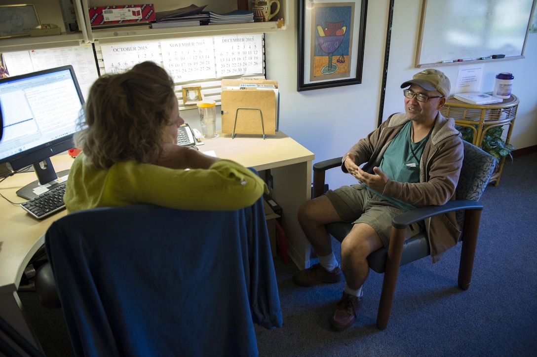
depth from camera for the tan baseball cap seen at (x=431, y=81)
Use metres.
about 2.15 metres
Compute the depth of the brown leather shoe seen at (x=316, y=276) in camera coordinates. Use metres.
about 2.46 metres
Based on this photo, what's the distance between the monitor stand seen at (x=42, y=180) and the red label box seen at (x=122, y=14)? Use metres.
about 0.82 metres
If I'm looking through this camera, how far away is the monitor stand? Use metres.
about 2.06 metres
Please determine whether point (x=103, y=236) is closer to the camera than point (x=468, y=252). Return a boolean.
true
How far is the red label box seen at (x=122, y=14) from me, looking through this camera? Use metres.
about 2.09 metres
From the camera, how far is the man wearing cap seen at (x=387, y=192)? Use metres.
about 2.05 metres
